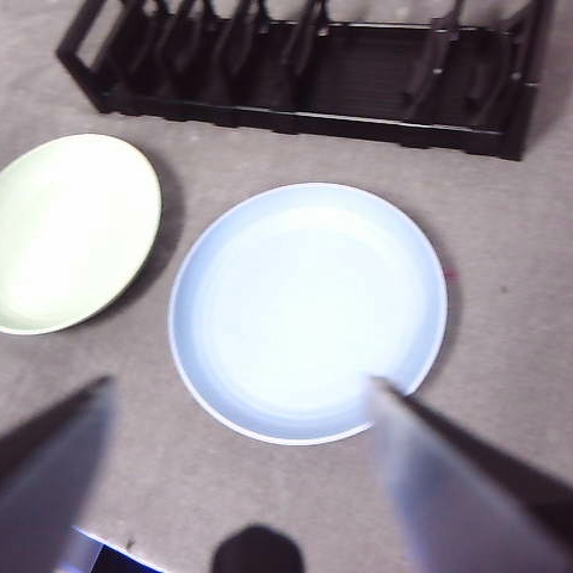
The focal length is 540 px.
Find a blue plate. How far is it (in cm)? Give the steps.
Location: (308, 309)
Opposite edges: (195, 397), (418, 226)
Span in pixels = sqrt((418 - 195)^2 + (397 - 226)^2) = 281 px
Actual span ≈ 20.1 cm
Distance from the camera = focal length * actual span / span in pixels = 540 * 20.1 / 281 = 38.6 cm
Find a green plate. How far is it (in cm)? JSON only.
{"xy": [59, 230], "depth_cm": 50.3}
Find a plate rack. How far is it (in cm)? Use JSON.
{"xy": [313, 67], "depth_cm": 48.6}
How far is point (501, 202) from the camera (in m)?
0.398
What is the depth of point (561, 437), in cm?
32.7
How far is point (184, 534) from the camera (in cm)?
36.5
